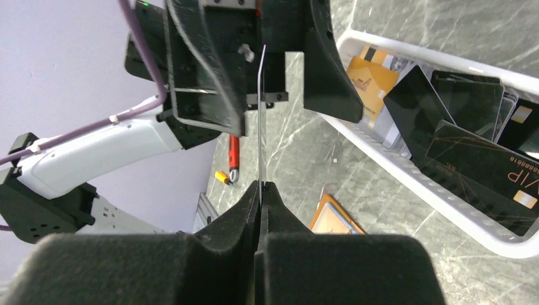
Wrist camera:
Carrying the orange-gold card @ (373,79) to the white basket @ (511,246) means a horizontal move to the right in the frame.
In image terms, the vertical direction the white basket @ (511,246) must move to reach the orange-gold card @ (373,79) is up.
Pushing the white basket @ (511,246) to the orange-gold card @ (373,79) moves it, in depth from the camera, farther
